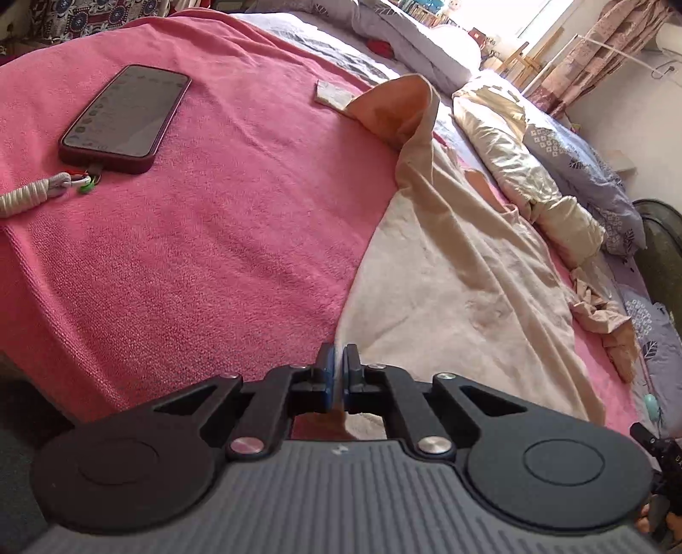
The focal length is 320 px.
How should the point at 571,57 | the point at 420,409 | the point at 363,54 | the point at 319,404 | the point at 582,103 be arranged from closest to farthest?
the point at 420,409, the point at 319,404, the point at 363,54, the point at 571,57, the point at 582,103

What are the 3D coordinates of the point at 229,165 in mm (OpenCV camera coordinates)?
(-85, -84, 217)

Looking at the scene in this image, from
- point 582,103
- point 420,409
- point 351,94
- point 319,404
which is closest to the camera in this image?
point 420,409

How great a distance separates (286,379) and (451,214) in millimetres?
275

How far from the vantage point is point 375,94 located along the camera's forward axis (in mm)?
352

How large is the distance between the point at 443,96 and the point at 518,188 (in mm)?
515

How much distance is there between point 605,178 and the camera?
1.045 metres

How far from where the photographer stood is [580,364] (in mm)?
300

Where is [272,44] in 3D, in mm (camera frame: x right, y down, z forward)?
(-126, -419, 447)

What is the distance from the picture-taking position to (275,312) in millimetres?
174

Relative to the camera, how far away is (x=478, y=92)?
822 millimetres

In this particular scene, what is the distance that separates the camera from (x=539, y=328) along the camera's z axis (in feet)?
0.974

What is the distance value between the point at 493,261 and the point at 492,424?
1.009 ft

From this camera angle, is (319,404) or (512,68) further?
(512,68)

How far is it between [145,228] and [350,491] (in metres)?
0.170

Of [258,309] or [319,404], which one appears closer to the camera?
[319,404]

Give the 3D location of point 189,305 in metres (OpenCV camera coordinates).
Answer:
(-0.078, 0.014, 0.148)

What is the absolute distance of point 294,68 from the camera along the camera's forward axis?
0.408m

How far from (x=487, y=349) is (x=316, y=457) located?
22.5 cm

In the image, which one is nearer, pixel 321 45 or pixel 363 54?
pixel 321 45

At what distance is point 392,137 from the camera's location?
15.01 inches

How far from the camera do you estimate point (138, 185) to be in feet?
0.547

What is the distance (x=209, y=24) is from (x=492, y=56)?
2419 mm
